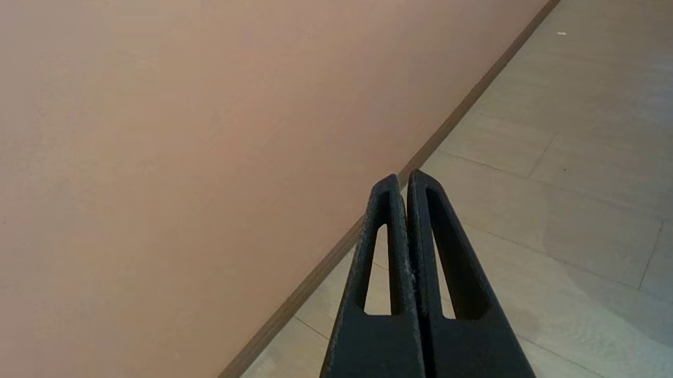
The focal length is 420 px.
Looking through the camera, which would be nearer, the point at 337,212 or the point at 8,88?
the point at 8,88

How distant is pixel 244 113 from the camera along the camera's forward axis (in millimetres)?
666

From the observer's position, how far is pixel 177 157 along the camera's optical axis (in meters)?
0.60

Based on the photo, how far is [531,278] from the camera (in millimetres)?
830

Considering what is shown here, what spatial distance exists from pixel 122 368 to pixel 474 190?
2.685ft

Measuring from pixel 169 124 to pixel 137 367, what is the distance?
36.6 centimetres

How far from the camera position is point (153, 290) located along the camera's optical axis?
625 millimetres

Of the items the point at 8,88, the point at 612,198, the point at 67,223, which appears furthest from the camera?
the point at 612,198

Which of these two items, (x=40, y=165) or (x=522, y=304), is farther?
(x=522, y=304)

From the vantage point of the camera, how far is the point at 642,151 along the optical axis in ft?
3.22

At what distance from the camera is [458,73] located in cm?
119.2

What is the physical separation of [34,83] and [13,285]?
222 mm

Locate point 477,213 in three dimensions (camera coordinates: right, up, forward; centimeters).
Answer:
(34.1, -5.8, 98.0)

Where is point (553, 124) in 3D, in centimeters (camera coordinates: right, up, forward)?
(60.8, 18.0, 113.0)

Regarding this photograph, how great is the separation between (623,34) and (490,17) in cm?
49.8

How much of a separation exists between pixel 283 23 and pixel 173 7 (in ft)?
0.61

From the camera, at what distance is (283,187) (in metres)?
0.78

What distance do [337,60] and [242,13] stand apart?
22.4 cm

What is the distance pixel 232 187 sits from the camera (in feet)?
2.25

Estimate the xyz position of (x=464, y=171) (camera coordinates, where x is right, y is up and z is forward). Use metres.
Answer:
(0.343, 0.047, 1.090)

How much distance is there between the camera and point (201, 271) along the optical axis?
68.4 centimetres

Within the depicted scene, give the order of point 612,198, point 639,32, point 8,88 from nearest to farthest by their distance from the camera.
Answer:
point 8,88 → point 612,198 → point 639,32
